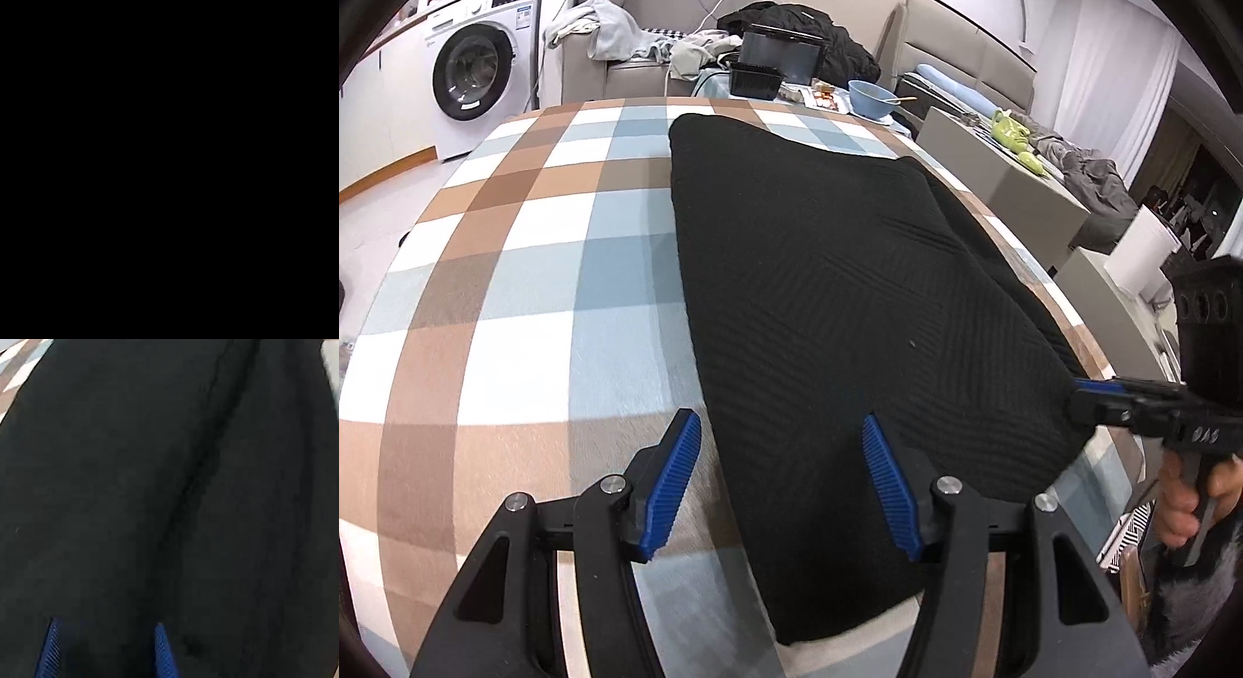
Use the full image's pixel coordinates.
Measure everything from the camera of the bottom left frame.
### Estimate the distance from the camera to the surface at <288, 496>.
About 6.5 inches from the camera.

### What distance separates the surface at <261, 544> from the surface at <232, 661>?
Close to 2.0 inches.

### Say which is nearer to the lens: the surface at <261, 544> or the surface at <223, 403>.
It looks like the surface at <261, 544> is nearer.

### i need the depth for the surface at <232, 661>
The camera is 5.0 inches from the surface at <232, 661>.

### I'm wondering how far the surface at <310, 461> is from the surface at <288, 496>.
roughly 1.1 inches

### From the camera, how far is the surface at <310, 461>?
Somewhere near 6.9 inches.

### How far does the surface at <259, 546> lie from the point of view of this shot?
About 6.0 inches.

